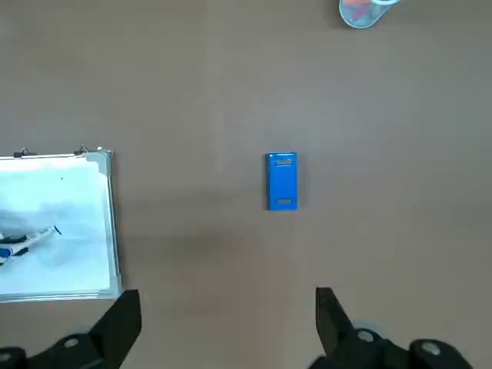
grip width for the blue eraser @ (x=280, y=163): 0.05 metres
